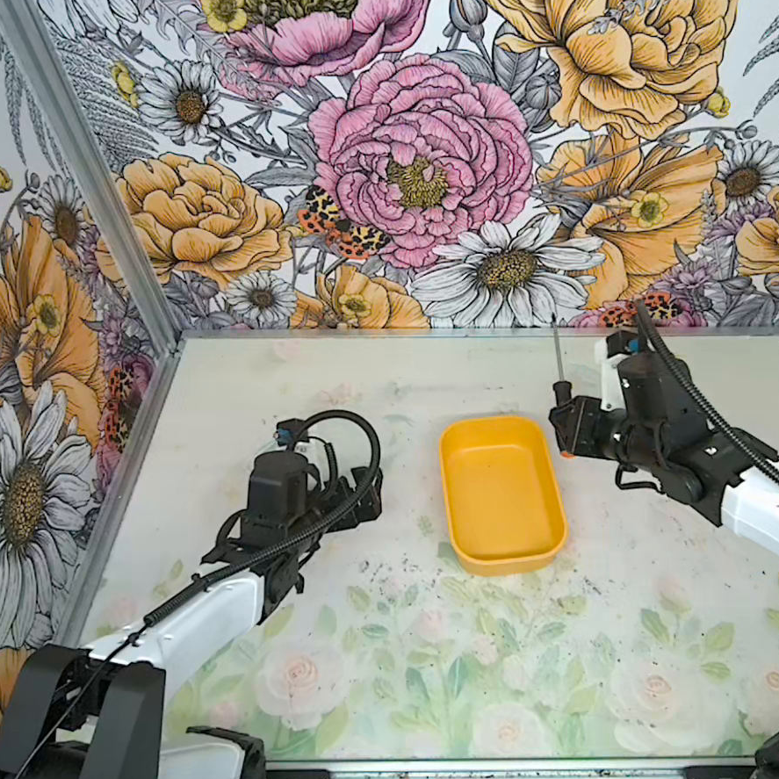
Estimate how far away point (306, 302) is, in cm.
123.0
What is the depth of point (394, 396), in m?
1.15
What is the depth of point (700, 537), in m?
0.97
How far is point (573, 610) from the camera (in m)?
0.91
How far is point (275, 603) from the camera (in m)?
0.67
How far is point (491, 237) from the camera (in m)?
1.12
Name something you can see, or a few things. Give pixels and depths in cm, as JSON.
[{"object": "yellow plastic bin", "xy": [502, 499], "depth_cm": 99.7}]
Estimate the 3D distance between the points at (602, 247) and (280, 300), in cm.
58.6
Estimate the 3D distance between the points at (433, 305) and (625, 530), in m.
0.54
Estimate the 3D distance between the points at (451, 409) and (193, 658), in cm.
65.5
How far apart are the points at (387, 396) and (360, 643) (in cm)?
42.6
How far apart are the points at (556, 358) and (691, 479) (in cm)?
31.7
